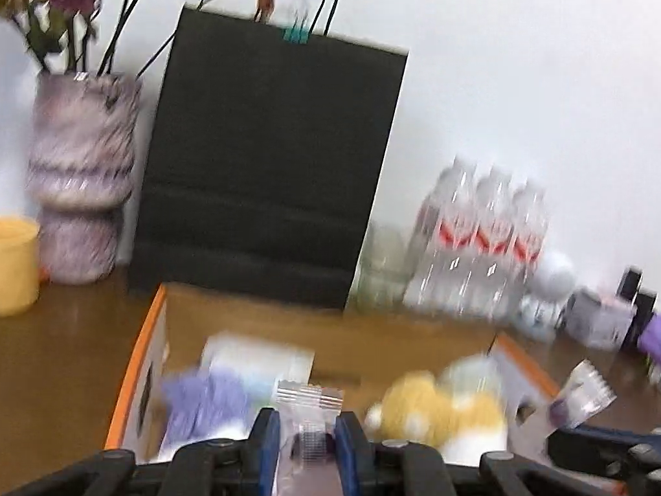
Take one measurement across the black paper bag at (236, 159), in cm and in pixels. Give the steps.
Physical span ~ 25.5 cm
Edge pixels: (149, 140), (376, 192)
Span in the image = sqrt((376 - 149)**2 + (192 - 140)**2) = 233 px
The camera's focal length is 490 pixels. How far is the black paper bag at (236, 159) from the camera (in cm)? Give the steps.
Depth = focal length * physical span / span in the image = 490 * 25.5 / 233 = 53.6 cm
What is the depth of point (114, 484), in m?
0.080
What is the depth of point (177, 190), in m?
0.501
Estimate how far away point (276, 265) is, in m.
0.550
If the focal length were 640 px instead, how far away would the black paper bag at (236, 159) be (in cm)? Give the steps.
Depth = focal length * physical span / span in the image = 640 * 25.5 / 233 = 70.0 cm
